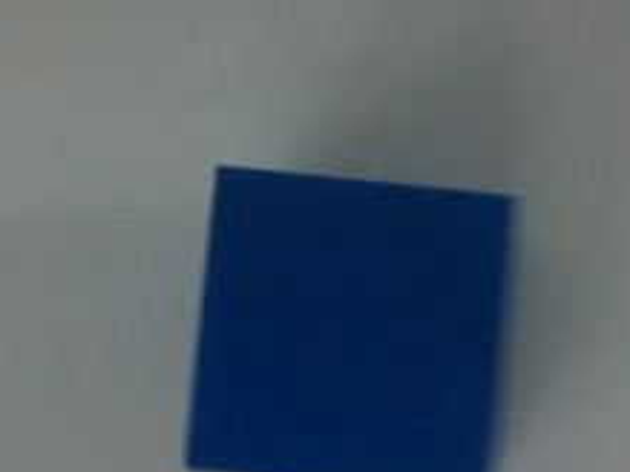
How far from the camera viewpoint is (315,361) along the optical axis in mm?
211

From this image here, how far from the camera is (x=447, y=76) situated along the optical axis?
0.260 meters

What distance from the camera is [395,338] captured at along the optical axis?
0.210 metres

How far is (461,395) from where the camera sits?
0.207 m

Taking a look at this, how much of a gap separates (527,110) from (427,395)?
7.6cm

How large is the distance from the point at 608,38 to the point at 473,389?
0.292 ft

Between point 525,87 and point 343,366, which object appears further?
point 525,87

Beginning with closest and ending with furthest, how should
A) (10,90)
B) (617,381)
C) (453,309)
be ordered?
(453,309), (617,381), (10,90)

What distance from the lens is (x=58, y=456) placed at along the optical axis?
0.863 feet

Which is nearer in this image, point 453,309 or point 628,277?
point 453,309

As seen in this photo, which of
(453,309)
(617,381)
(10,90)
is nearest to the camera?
(453,309)

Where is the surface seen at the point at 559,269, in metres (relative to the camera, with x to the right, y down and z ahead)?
(0.048, 0.007, 0.256)

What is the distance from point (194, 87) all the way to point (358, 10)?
37 mm

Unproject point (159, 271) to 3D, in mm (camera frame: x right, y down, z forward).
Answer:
(-32, 7, 265)

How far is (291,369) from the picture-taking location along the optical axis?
0.694ft

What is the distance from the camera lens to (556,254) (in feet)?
0.840

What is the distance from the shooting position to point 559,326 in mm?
254

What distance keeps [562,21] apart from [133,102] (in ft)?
0.289

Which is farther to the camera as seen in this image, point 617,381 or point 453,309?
point 617,381

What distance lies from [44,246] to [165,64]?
0.045 meters

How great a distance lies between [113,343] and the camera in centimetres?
26.5

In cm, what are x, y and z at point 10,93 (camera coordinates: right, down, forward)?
(-6.3, -3.0, 27.4)
